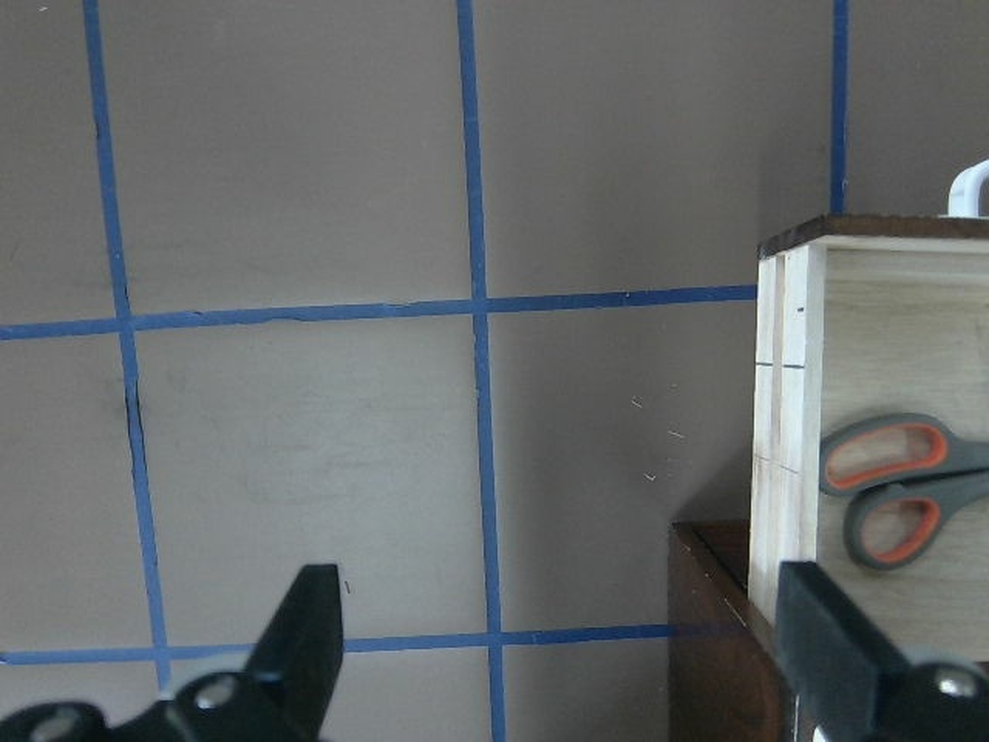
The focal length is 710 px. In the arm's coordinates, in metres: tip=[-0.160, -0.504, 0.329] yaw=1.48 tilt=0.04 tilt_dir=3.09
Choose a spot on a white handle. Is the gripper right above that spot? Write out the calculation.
White handle: pixel (966, 194)
Where the gripper would land: (518, 427)
Error right in the picture ≈ 0.259 m
Error up in the picture ≈ 0.143 m
Picture right, in the arm's axes = (cos(yaw), sin(yaw)) = (cos(1.48), sin(1.48)) = (0.091, 0.996)
Picture up, in the arm's axes = (-sin(yaw), cos(yaw)) = (-0.996, 0.091)
Move = error right × picture right + error up × picture up = 0.259 × (0.091, 0.996) + 0.143 × (-0.996, 0.091) = (-0.119, 0.271) m
New position = tip + move = (-0.160, -0.504) + (-0.119, 0.271) = (-0.279, -0.233) m
Length of the move = √((-0.119)² + 0.271²) = 0.296 m
Lined up (within 0.02 m)? 0.296 ≥ 0.02, so no
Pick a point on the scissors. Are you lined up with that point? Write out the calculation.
Scissors: pixel (907, 472)
Where the gripper would land: (518, 427)
Error right in the picture ≈ 0.201 m
Error up in the picture ≈ -0.009 m
Picture right, in the arm's axes = (cos(yaw), sin(yaw)) = (cos(1.48), sin(1.48)) = (0.091, 0.996)
Picture up, in the arm's axes = (-sin(yaw), cos(yaw)) = (-0.996, 0.091)
Move = error right × picture right + error up × picture up = 0.201 × (0.091, 0.996) + (-0.009) × (-0.996, 0.091) = (0.027, 0.199) m
New position = tip + move = (-0.160, -0.504) + (0.027, 0.199) = (-0.133, -0.305) m
Length of the move = √(0.027² + 0.199²) = 0.201 m
Lined up (within 0.02 m)? 0.201 ≥ 0.02, so no
